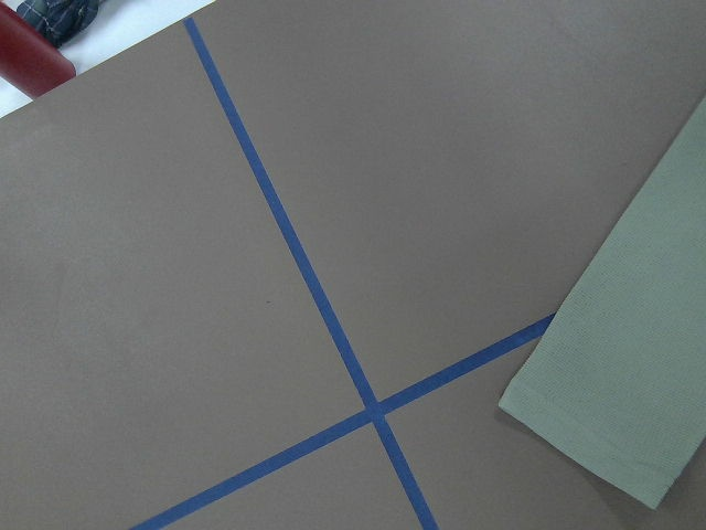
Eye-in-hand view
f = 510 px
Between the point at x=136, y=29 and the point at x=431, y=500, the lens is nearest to the point at x=431, y=500.
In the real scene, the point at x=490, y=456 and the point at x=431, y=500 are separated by 5.2 cm, point to point.
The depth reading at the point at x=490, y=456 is 36.2 cm.
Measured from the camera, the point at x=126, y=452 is 40.0 cm away.
